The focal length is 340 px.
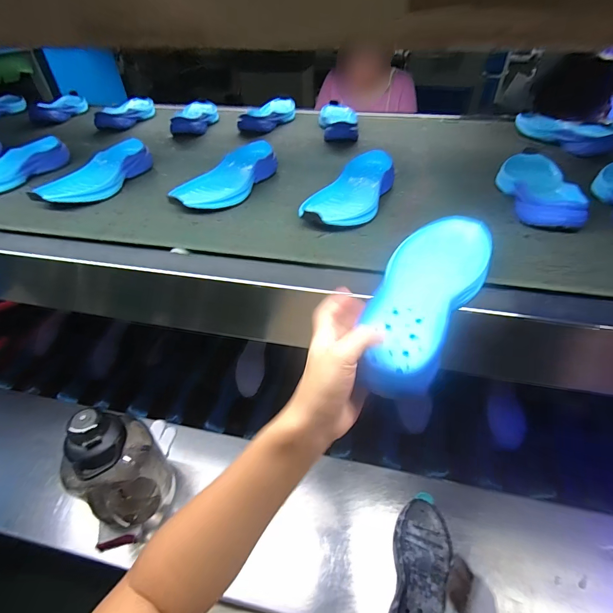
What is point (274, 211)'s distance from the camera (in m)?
0.509

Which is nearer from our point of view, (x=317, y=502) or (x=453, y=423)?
(x=453, y=423)

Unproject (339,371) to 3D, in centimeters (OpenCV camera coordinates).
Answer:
(2.4, 4.7, 24.8)

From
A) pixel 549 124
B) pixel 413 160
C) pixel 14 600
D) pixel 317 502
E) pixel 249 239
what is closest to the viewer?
pixel 249 239

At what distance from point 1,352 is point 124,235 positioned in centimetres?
67.7

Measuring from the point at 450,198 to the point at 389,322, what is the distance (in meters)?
0.332

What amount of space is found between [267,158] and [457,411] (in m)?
0.621

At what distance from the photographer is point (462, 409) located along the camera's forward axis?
2.335 feet

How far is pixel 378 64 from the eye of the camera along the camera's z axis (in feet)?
3.878

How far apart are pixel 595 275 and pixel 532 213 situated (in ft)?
0.392

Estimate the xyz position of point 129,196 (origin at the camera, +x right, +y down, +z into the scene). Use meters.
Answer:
(-0.287, -0.179, 0.552)

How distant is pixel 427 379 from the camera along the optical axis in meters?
0.279

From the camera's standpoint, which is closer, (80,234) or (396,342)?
(396,342)

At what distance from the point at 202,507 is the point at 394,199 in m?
0.480

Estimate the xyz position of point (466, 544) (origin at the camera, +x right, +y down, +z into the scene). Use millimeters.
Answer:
(249, 370, 529)

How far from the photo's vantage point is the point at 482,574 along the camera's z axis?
50.2 centimetres

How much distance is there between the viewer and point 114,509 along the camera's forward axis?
516 mm

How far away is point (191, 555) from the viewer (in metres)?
0.254

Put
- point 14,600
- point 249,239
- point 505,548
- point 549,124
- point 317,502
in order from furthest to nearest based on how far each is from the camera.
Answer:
point 14,600 → point 317,502 → point 549,124 → point 505,548 → point 249,239

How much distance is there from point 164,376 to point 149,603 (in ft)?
1.980

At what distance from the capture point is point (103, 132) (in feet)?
2.697

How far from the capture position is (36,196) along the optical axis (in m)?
0.489

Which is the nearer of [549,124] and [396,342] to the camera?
[396,342]
